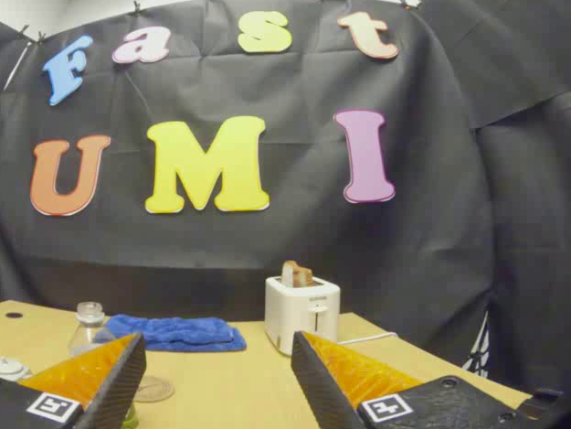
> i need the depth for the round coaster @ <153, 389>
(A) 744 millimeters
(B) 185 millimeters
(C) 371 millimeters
C
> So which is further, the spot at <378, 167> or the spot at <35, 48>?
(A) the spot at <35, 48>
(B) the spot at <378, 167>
A
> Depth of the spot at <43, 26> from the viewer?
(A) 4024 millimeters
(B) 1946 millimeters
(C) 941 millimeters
C
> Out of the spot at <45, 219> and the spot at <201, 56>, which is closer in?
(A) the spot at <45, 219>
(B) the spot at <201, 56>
A
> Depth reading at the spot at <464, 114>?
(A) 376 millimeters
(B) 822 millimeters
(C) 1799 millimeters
B
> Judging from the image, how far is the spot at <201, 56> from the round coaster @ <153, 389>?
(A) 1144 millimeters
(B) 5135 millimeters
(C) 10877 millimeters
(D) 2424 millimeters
A
